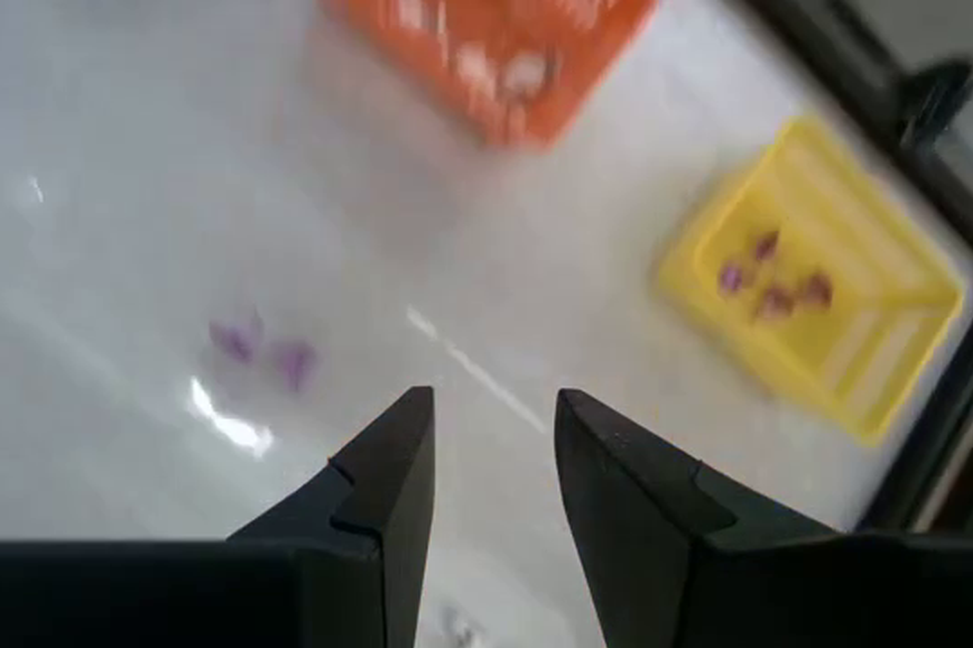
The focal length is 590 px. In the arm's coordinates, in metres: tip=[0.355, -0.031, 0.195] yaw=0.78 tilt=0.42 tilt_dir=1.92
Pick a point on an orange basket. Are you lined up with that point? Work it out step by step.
Orange basket: at (515, 56)
Going straight down, the gripper lands at: (404, 366)
Gap right in the picture ≈ 0.059 m
Gap up in the picture ≈ 0.168 m
Picture right, in the arm's axes = (cos(yaw), sin(yaw)) = (cos(0.78), sin(0.78)) = (0.711, 0.703)
Picture up, in the arm's axes = (-sin(yaw), cos(yaw)) = (-0.703, 0.711)
Move = gap right × picture right + gap up × picture up = 0.059 × (0.711, 0.703) + 0.168 × (-0.703, 0.711) = (-0.076, 0.161) m
Goal = tip + move = (0.355, -0.031) + (-0.076, 0.161) = (0.279, 0.130) m
Distance to move = √((-0.076)² + 0.161²) = 0.178 m
Lined up (within 0.02 m)? 0.178 ≥ 0.02, so no
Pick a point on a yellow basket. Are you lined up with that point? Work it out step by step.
Yellow basket: at (836, 343)
Going straight down, the gripper lands at: (404, 366)
Gap right in the picture ≈ 0.275 m
Gap up in the picture ≈ 0.012 m
Picture right, in the arm's axes = (cos(yaw), sin(yaw)) = (cos(0.78), sin(0.78)) = (0.711, 0.703)
Picture up, in the arm's axes = (-sin(yaw), cos(yaw)) = (-0.703, 0.711)
Move = gap right × picture right + gap up × picture up = 0.275 × (0.711, 0.703) + 0.012 × (-0.703, 0.711) = (0.187, 0.202) m
Goal = tip + move = (0.355, -0.031) + (0.187, 0.202) = (0.542, 0.171) m
Distance to move = √(0.187² + 0.202²) = 0.275 m
Lined up (within 0.02 m)? 0.275 ≥ 0.02, so no
